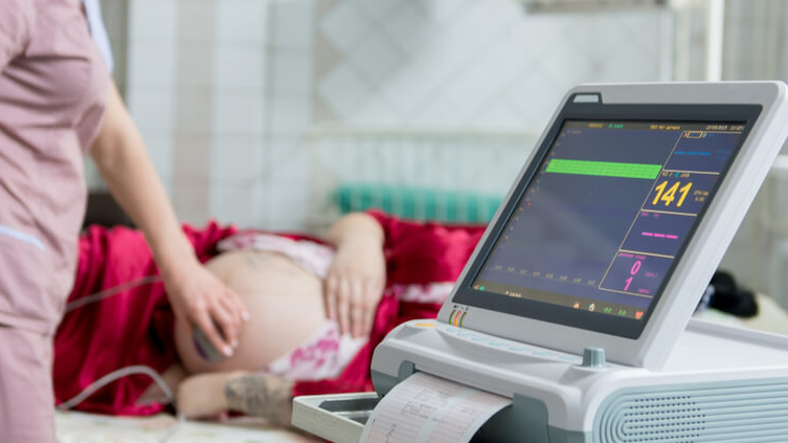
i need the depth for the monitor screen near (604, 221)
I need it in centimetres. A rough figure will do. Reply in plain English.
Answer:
Approximately 138 centimeters.
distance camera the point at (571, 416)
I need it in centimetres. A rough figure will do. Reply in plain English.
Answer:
Around 125 centimeters.
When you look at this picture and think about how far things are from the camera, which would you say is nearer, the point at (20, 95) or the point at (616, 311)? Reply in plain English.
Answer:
It's the point at (616, 311).
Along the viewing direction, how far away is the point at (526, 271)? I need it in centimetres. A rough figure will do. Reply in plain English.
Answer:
That's 141 centimeters.
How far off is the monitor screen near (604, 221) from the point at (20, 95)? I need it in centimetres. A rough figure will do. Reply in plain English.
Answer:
My estimate is 69 centimeters.
